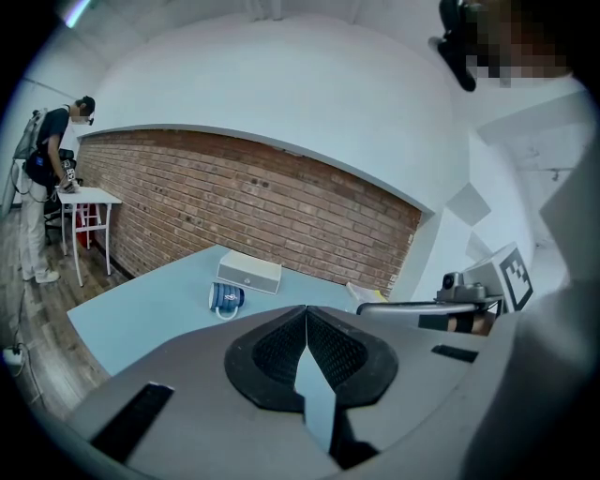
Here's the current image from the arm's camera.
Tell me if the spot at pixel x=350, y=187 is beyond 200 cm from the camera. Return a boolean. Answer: False
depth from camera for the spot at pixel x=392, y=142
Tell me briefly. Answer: The camera is 62.5 cm from the spot at pixel x=392, y=142.
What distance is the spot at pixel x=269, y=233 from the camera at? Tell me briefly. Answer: The spot at pixel x=269, y=233 sits about 81.6 cm away.
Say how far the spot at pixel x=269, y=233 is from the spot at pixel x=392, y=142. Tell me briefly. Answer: It's about 89.1 cm.
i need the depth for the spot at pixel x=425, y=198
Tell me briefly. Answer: The depth is 68.2 cm.
